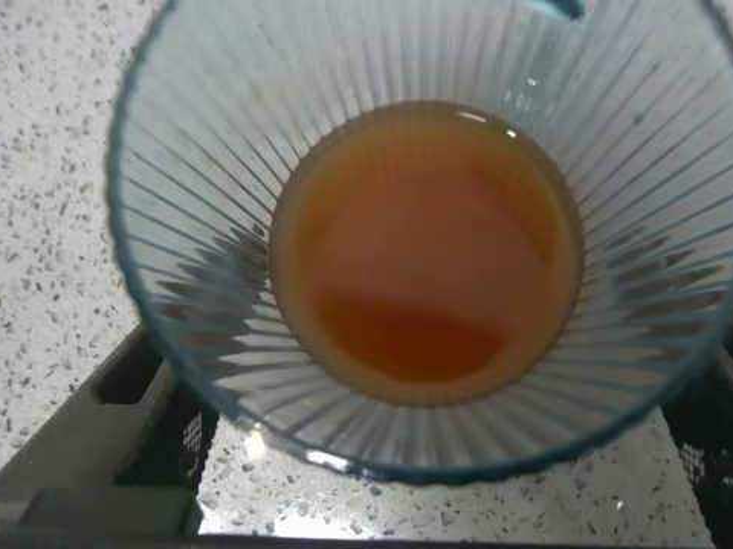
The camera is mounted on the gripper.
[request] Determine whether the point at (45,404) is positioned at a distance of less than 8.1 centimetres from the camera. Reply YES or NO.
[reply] NO
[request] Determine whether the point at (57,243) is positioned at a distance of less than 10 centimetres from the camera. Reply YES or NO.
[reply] NO
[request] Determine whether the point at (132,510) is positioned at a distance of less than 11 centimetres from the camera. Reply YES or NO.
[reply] YES
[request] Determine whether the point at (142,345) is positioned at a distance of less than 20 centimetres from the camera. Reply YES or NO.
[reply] YES
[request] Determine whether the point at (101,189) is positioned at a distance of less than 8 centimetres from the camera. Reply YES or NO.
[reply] NO
